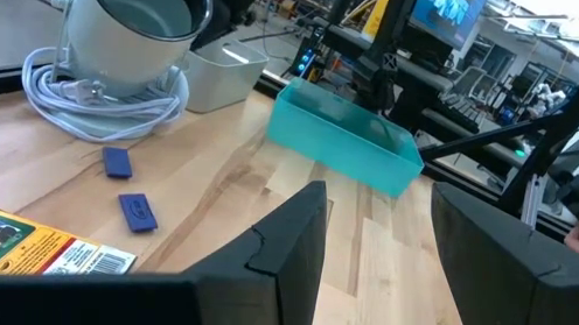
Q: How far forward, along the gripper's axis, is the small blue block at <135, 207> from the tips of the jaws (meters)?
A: approx. 0.161 m
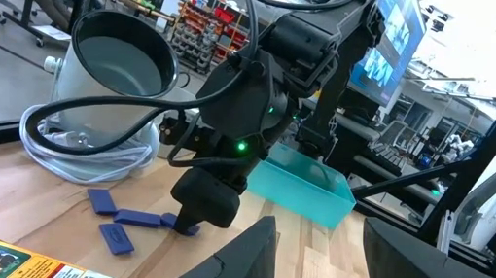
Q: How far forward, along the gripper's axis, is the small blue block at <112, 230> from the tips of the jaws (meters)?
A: approx. 0.170 m
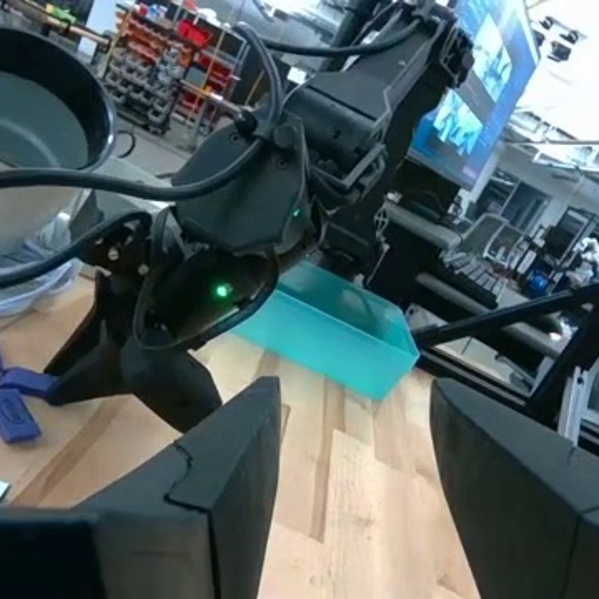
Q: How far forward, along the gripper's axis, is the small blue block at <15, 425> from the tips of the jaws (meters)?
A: approx. 0.155 m
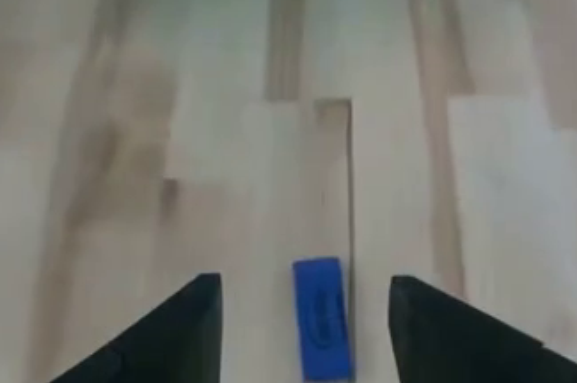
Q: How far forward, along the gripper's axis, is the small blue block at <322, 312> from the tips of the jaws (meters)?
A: approx. 0.093 m
